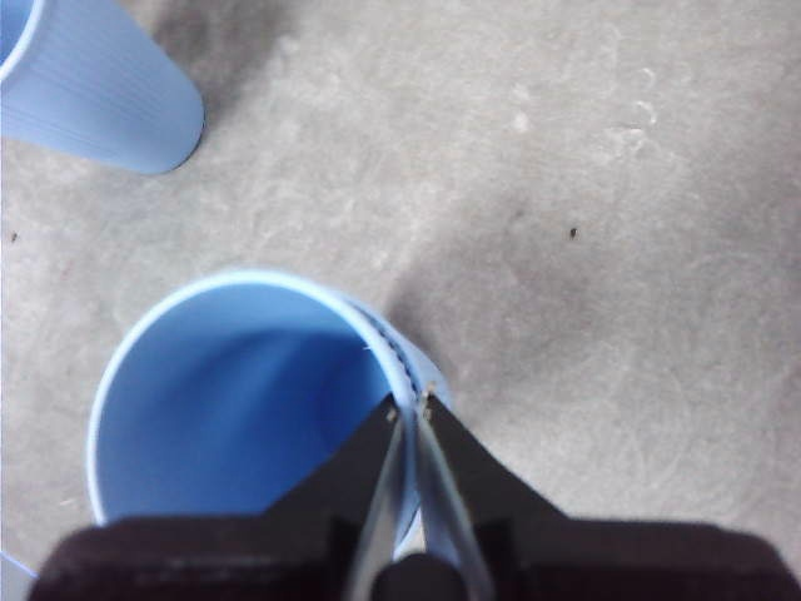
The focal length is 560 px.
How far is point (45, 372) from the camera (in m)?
0.30
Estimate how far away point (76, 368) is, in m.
0.30
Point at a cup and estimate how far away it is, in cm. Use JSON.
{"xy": [245, 376], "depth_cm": 18.6}
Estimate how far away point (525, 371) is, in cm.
23.9
